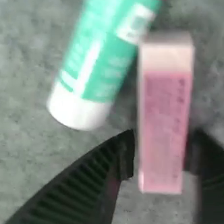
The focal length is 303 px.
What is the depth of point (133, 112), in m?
0.119
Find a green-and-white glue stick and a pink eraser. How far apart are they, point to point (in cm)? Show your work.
Green-and-white glue stick: at (122, 24), depth ≈ 9.2 cm
Pink eraser: at (164, 108), depth ≈ 10.1 cm
Gap in the image plane ≈ 2.9 cm
Depth gap = 10.1 - 9.2 = 0.9 cm
Distance = sqrt(gap in the image plane^2 + depth gap^2) = sqrt(2.9^2 + 0.9^2) = 3.0 cm
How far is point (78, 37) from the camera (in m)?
0.097
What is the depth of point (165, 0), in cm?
9.5
